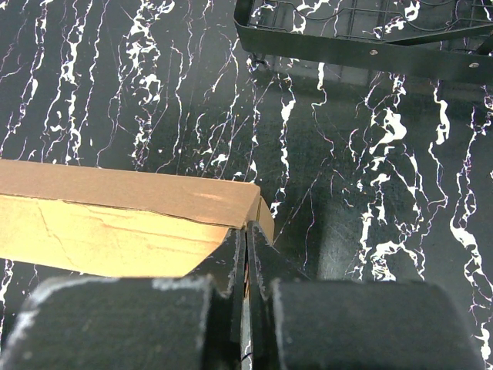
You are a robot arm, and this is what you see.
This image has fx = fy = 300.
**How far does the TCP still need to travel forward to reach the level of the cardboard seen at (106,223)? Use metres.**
~0.014 metres

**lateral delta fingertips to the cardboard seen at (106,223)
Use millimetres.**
79 millimetres to the left

